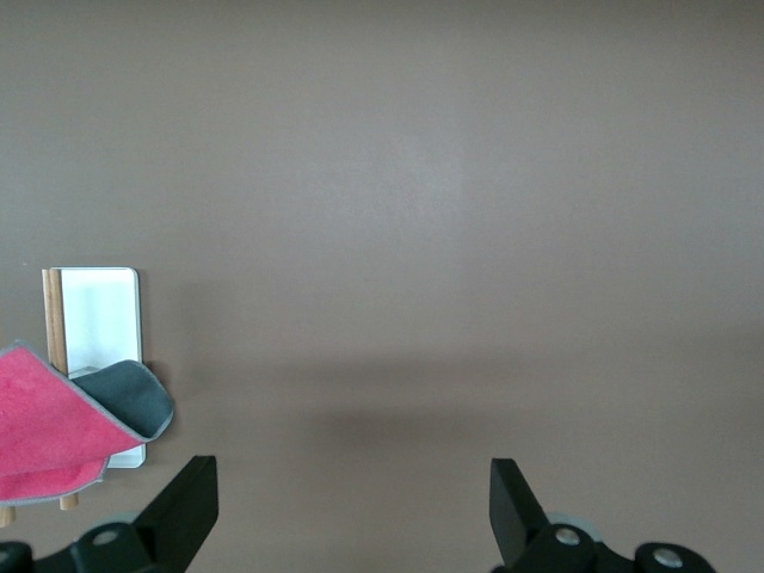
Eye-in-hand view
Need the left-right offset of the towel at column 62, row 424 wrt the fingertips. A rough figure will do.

left by 299 millimetres

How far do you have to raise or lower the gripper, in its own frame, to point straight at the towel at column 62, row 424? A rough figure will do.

down by 88 millimetres

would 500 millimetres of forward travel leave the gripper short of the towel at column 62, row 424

nope

